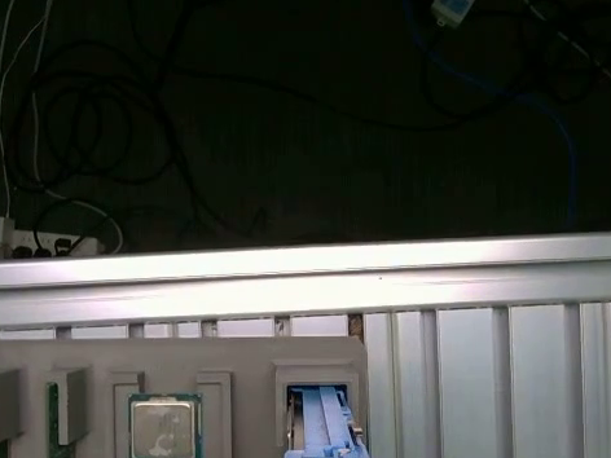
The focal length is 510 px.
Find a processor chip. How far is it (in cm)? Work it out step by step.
Position in the image: (165, 428)
Edge pixels: (130, 430), (198, 430)
Apparent span = 198 - 130 = 68 px
Actual span: about 3.5 cm
Depth = focal length * actual span / apparent span = 510 * 3.5 / 68 = 26.2 cm
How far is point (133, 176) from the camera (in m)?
1.112
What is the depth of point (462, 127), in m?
1.124
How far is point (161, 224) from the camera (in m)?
1.113
